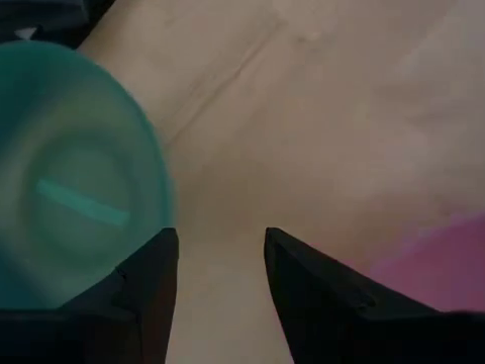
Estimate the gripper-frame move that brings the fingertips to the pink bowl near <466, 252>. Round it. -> Right 13 centimetres, down 4 centimetres, forward 5 centimetres
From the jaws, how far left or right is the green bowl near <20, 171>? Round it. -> Left 13 centimetres
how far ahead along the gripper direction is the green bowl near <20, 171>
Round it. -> Roughly 11 centimetres
